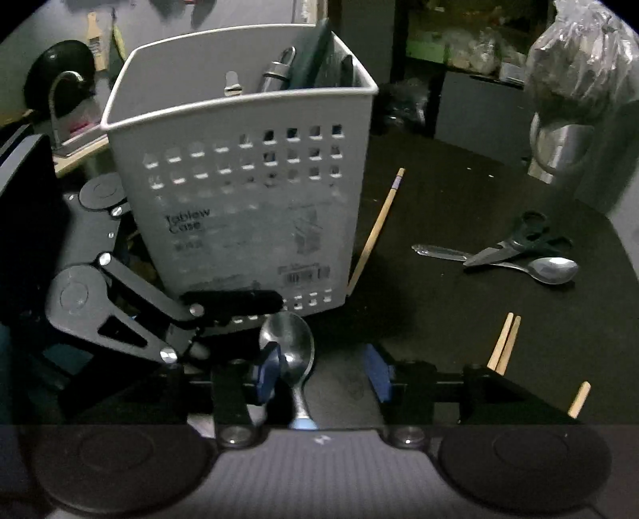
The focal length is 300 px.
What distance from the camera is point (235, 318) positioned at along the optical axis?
0.178m

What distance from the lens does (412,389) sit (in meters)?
0.080

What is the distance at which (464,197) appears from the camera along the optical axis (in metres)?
0.344

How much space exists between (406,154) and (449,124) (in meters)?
0.775

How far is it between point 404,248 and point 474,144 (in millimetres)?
1030

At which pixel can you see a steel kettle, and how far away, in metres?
[563,148], 0.521 metres

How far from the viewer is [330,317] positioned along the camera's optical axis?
0.203 m

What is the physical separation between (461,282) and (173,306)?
21.4 cm

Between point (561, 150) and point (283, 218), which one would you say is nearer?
point (283, 218)

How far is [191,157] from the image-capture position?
105 mm

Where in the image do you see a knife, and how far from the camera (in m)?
(439,252), 0.259 m

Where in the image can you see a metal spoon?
[292, 347]

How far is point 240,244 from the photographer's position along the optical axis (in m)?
0.143

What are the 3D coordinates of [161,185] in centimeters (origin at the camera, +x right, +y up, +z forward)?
(-6.9, 4.0, 10.8)

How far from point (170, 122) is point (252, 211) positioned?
0.186 feet

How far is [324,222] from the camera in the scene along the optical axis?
152mm

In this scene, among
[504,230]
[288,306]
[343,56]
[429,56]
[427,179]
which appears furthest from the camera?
[429,56]

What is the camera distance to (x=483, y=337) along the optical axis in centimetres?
19.1

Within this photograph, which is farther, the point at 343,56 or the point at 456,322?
the point at 456,322

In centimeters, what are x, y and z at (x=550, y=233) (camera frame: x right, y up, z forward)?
(28.9, 5.9, 29.6)
